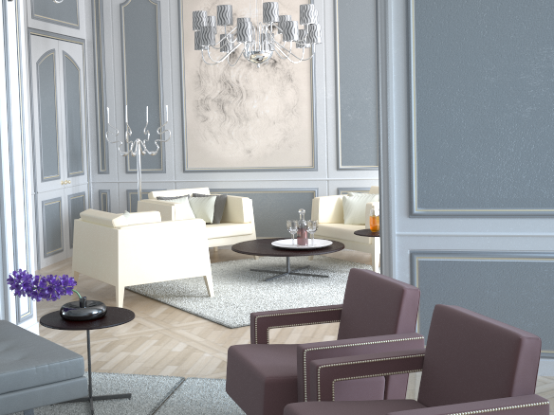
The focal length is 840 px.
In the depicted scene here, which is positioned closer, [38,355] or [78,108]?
[38,355]

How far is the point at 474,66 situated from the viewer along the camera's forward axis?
156 inches

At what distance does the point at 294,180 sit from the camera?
7865 mm

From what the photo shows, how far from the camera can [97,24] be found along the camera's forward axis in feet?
26.4

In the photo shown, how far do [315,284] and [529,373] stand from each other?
3.87 m

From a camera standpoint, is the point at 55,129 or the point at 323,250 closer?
the point at 323,250

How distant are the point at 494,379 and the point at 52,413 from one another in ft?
6.42

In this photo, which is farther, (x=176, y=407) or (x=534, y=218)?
(x=534, y=218)

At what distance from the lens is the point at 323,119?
7759mm

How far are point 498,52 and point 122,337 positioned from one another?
255 cm

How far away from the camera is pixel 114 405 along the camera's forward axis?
3637 millimetres

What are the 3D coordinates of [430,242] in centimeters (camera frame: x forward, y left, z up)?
(409, -72, -16)

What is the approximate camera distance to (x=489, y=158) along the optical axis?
4.00m

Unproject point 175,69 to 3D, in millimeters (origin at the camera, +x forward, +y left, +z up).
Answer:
(7957, 975, 1321)

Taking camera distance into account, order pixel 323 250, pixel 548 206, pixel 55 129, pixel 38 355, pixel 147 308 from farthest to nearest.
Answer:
pixel 55 129, pixel 323 250, pixel 147 308, pixel 548 206, pixel 38 355

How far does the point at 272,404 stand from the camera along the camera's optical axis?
9.45 ft

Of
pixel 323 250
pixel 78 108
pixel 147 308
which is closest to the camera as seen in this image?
pixel 147 308

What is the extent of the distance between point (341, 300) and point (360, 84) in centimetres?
266

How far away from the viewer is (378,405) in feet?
8.65

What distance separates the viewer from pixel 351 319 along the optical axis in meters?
3.32

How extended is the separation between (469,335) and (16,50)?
3.14 meters

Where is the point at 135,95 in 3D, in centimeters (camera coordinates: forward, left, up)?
(805, 138, 109)

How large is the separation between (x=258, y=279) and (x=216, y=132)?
1.99m
